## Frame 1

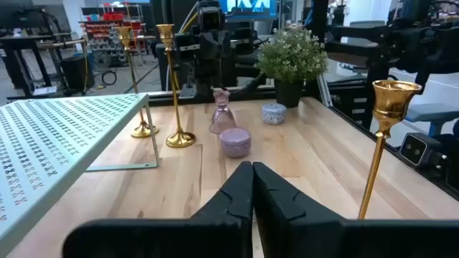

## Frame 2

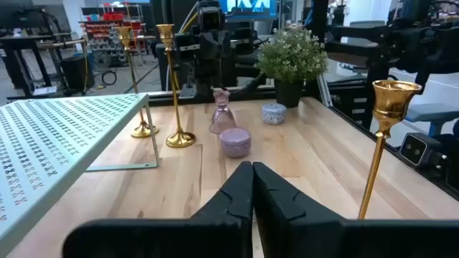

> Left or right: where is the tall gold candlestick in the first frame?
Right.
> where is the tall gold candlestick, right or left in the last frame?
Right.
